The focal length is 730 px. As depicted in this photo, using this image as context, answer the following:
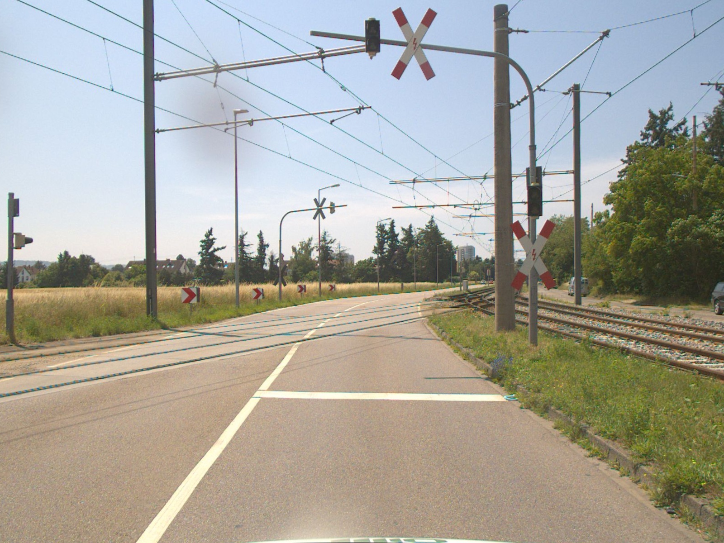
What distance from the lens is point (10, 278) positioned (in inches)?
655

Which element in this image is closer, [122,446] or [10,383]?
[122,446]

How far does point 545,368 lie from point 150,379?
5468mm

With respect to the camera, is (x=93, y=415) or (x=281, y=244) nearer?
(x=93, y=415)

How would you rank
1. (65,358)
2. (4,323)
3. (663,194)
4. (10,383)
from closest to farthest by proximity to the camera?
1. (10,383)
2. (65,358)
3. (4,323)
4. (663,194)

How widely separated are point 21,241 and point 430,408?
12297 millimetres

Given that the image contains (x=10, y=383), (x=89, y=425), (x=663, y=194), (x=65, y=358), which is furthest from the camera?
(x=663, y=194)

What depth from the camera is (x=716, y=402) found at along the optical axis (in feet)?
23.9

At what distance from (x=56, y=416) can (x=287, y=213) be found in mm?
36057

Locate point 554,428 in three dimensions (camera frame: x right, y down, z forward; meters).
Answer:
(1.95, 1.52, 7.46)

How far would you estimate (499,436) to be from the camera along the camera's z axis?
7.08m

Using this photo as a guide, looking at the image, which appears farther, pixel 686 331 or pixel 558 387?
pixel 686 331

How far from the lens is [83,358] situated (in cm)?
1357

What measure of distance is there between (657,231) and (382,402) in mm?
46153

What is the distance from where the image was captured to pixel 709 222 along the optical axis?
1768 inches

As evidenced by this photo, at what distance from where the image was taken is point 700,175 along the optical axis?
51.6m

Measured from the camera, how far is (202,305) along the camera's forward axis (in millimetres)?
30362

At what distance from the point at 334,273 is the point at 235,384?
174ft

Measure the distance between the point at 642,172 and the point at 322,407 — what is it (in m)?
44.4

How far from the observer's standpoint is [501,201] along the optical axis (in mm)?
17091

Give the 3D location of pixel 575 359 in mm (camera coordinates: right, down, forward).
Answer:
(3124, 1227, 10761)

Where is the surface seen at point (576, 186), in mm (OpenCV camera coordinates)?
(12747, -4826, 43617)

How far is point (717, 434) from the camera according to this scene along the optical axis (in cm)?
601
